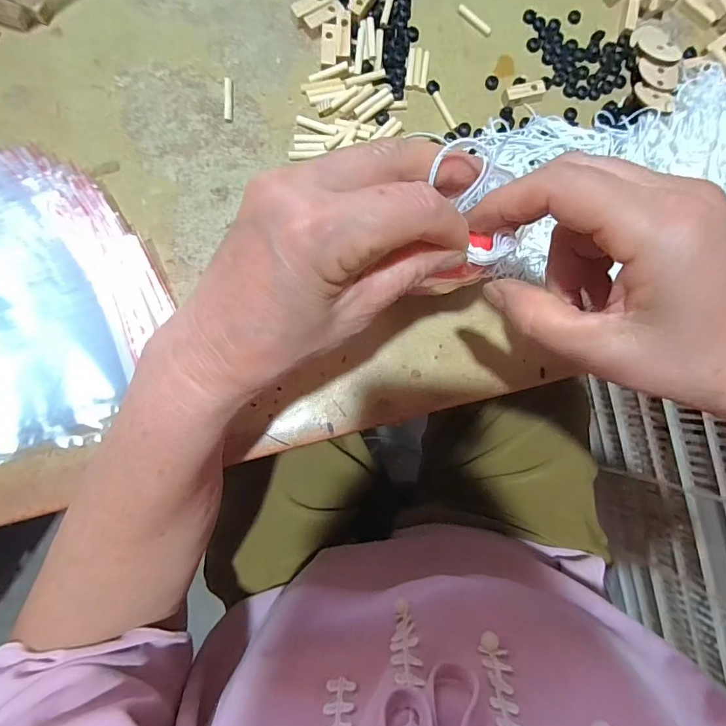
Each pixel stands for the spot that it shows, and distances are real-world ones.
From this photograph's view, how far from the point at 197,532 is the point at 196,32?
334 millimetres

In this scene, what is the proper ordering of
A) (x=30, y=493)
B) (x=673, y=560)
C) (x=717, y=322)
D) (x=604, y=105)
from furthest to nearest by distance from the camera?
(x=673, y=560), (x=604, y=105), (x=30, y=493), (x=717, y=322)

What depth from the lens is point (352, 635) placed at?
269 millimetres

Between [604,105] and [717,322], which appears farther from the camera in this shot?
[604,105]

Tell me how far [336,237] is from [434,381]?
0.562ft

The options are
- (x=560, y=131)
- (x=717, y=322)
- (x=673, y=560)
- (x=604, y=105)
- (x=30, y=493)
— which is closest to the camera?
(x=717, y=322)

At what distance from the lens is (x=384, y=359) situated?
0.972ft

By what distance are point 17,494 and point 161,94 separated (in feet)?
0.910

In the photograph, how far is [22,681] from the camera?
0.735ft

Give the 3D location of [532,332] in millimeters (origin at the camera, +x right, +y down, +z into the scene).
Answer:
(71, -13, 179)

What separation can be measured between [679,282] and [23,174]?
1.179 feet

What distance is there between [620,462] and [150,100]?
28.96 inches

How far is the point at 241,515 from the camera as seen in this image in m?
0.403

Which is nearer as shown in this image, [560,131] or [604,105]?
[560,131]

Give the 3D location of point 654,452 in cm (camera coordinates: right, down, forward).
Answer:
(40.2, 12.3, 58.7)

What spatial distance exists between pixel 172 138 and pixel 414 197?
0.743ft

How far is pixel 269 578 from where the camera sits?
0.398 m

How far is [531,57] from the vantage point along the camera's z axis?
330 mm

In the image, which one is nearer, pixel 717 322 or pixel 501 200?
pixel 717 322

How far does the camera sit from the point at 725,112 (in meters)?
0.289

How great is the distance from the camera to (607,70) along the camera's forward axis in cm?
33.2

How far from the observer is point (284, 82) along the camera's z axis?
30.8 cm

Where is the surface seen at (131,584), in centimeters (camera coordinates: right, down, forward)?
(-12.7, 12.1, 23.8)
